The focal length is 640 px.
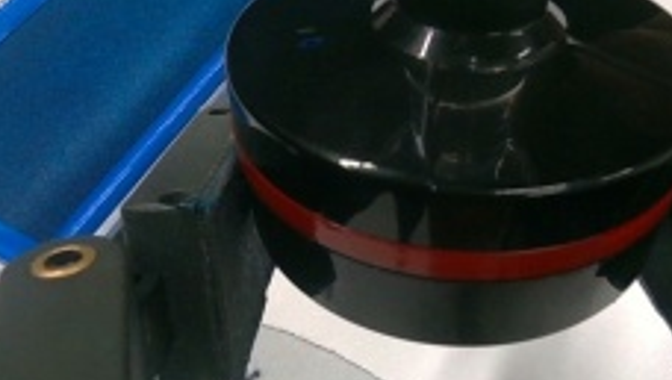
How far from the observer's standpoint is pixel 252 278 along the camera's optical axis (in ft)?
0.306

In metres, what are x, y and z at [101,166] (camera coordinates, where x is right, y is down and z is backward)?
(-0.059, -0.006, -0.173)

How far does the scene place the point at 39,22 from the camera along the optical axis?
0.209 meters

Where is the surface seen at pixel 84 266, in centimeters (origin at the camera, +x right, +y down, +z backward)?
(-2.8, 0.9, -7.6)

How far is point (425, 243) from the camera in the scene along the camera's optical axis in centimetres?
6.8

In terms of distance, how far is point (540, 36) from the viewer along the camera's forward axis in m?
0.077

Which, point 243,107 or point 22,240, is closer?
point 243,107

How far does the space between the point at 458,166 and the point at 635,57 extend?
31 mm

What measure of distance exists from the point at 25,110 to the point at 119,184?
1.70 inches

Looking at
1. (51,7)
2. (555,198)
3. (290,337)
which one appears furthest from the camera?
(51,7)

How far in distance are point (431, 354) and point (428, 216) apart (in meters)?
0.086

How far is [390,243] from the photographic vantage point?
0.070 meters

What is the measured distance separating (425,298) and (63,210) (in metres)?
0.121

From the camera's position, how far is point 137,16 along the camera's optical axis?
8.04 inches

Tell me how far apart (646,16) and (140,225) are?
0.072 m

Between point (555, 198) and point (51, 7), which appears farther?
point (51, 7)

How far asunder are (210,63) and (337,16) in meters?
0.108

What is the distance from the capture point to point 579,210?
0.064 m

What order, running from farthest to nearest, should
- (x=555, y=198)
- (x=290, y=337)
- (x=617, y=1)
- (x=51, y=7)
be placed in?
1. (x=51, y=7)
2. (x=290, y=337)
3. (x=617, y=1)
4. (x=555, y=198)

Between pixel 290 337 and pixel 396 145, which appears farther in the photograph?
pixel 290 337

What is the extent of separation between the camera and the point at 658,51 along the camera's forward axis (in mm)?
78

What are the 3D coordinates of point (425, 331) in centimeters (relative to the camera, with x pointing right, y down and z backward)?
(1.1, 1.7, -7.8)

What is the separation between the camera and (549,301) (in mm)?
73
